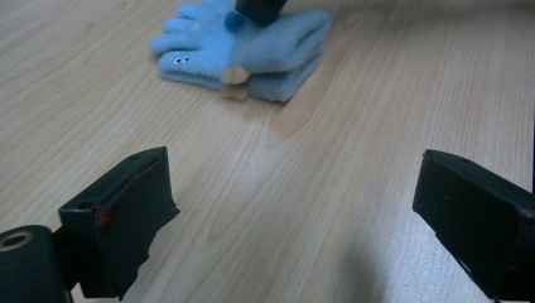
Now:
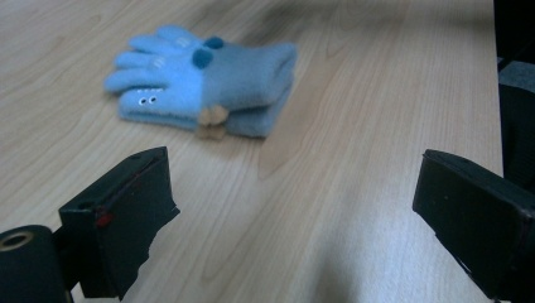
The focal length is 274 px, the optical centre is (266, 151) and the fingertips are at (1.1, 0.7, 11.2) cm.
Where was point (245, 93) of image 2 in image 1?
[265, 57]
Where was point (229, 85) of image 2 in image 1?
[252, 48]
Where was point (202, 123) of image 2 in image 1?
[224, 82]
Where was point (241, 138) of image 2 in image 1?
[262, 101]
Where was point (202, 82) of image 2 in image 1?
[230, 45]
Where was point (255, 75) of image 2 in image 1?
[277, 40]
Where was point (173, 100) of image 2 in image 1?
[203, 60]
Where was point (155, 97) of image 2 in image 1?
[189, 58]
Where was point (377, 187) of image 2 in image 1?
[390, 154]
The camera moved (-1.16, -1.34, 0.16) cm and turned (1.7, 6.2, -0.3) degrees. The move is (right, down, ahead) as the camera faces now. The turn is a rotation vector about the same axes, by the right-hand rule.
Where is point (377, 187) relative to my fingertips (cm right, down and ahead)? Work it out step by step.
Match in image 1: (390, 154)
Lens distortion: small
Without the rotation = (390, 154) rotated by (-1.7, -6.2, 0.3) degrees = (356, 162)
Shift in y = 162 − 187 = -25 px
Pixels from centre = 162 − 151 = 11 px
Depth = (focal length × move down − pixels from centre × move ahead) ÷ shift = (274 × (-1.34) − 11 × 0.16) ÷ (-25) = (-367.16 − 1.76) ÷ (-25) = -368.92 ÷ (-25) = 14.8 cm
Right of the camera = (x − centre x) × depth ÷ focal length = (377 − 266) × 14.8 ÷ 274 = 6.0 cm
Down from the camera = (y − centre y) × depth ÷ focal length = (187 − 151) × 14.8 ÷ 274 = 1.9 cm
Offset = (right, down, depth) − fingertips = (6.0, 1.9, 14.8) − (1.1, 0.7, 11.2) = (4.9, 1.2, 3.6) cm
Would closing now pinch that exact spot? no
